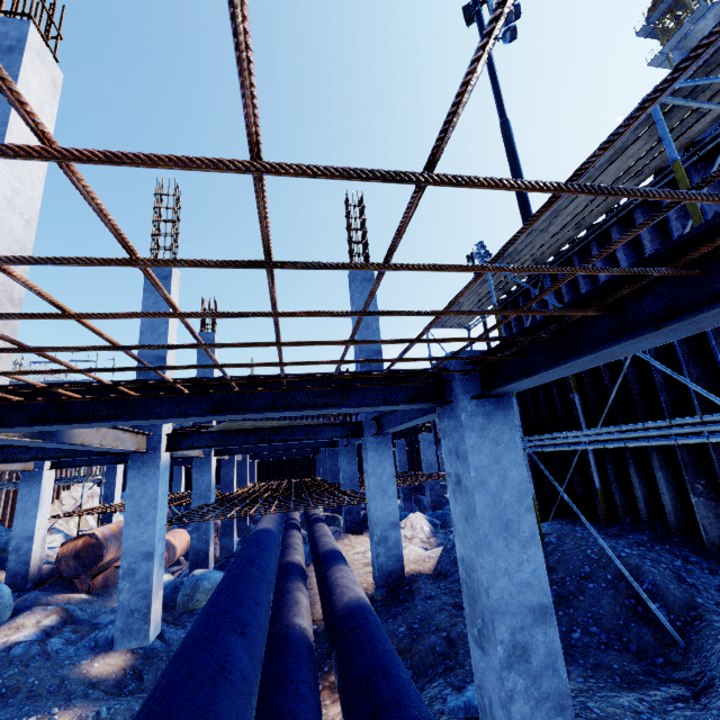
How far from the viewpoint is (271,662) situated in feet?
11.4

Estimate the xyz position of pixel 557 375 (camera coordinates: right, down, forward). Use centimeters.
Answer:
(152, 12, 277)

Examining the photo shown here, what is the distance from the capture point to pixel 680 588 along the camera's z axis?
4.82 metres

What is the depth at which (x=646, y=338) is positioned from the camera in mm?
1919

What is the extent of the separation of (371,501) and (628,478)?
5.07 m

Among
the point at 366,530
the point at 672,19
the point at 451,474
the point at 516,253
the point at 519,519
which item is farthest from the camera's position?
the point at 672,19

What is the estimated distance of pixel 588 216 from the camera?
6.78 metres

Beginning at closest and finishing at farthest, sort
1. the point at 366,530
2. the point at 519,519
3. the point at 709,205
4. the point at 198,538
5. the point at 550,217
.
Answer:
the point at 519,519 < the point at 709,205 < the point at 550,217 < the point at 198,538 < the point at 366,530

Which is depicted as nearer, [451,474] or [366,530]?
[451,474]

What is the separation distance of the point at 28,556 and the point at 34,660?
5491 millimetres

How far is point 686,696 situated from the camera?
3594mm

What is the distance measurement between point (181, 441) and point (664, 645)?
858cm

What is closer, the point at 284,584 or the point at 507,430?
the point at 507,430

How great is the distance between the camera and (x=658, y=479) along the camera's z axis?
20.2 feet

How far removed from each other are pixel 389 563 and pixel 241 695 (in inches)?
246

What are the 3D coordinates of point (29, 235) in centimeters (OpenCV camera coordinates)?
(-358, -135, 390)

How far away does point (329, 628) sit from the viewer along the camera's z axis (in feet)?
14.9

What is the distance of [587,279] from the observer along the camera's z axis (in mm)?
7547

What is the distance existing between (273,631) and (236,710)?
2.44m

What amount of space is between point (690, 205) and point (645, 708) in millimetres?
5248

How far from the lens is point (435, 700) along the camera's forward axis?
14.1 feet

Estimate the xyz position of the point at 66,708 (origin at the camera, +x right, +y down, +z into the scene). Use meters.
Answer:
(-4.66, 5.53, 5.72)

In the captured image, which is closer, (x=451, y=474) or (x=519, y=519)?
(x=519, y=519)
